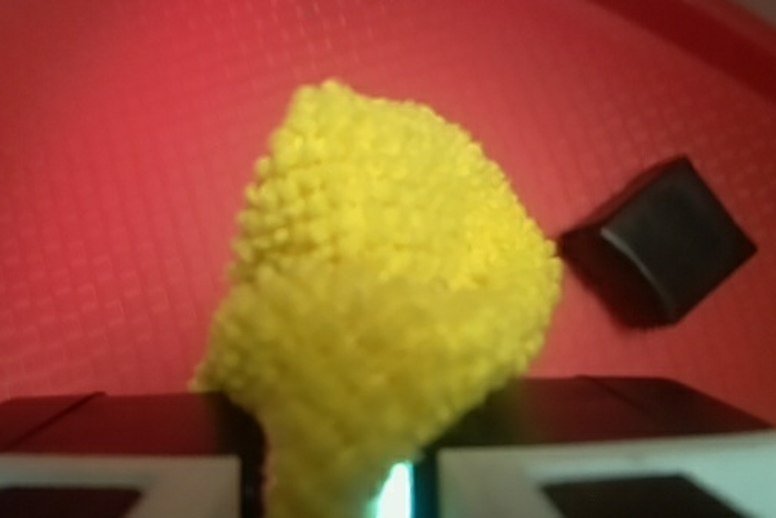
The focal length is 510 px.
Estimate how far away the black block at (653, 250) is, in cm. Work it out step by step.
Physical span ≈ 5.5 cm
Opposite edges: (597, 295), (719, 200)
Span in pixels = √((719 − 597)² + (295 − 200)²) = 155 px
Distance = focal length × physical span / span in pixels = 510 × 5.5 / 155 = 18.1 cm
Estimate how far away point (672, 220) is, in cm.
17.4
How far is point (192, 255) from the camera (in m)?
0.189
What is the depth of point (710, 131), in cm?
20.5
